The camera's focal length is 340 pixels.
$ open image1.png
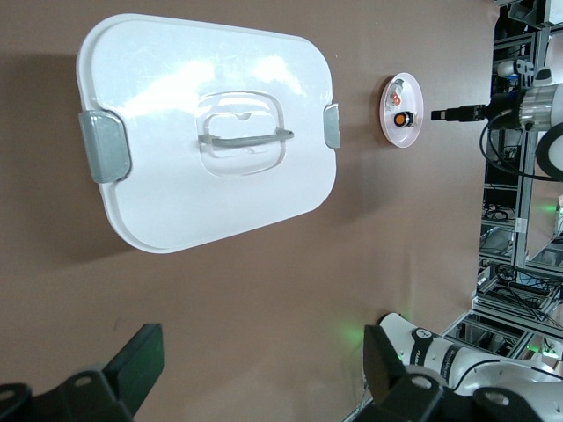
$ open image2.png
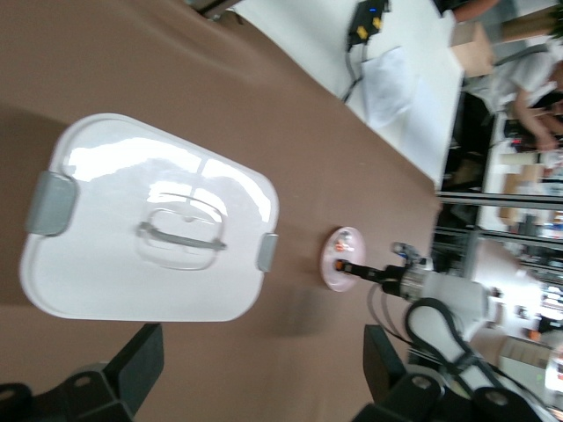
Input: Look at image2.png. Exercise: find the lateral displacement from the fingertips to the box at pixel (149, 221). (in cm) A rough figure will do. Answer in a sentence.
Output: The sideways correction needed to align the end effector with the box at pixel (149, 221) is 16 centimeters to the left.
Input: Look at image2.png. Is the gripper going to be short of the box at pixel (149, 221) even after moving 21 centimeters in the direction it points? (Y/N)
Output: Y
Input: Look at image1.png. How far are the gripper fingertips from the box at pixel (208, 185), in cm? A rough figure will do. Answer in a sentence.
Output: The distance from the fingertips to the box at pixel (208, 185) is 25 centimeters.
